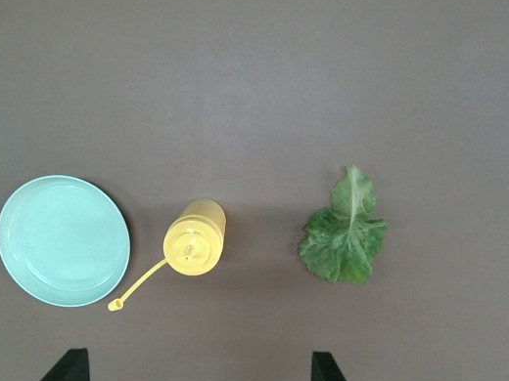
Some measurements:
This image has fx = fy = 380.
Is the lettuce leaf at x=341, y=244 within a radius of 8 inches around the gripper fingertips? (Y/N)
N.
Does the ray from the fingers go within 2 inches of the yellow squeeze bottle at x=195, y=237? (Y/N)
Y.
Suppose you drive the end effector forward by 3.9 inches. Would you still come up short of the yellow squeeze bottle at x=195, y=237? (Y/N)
Y.
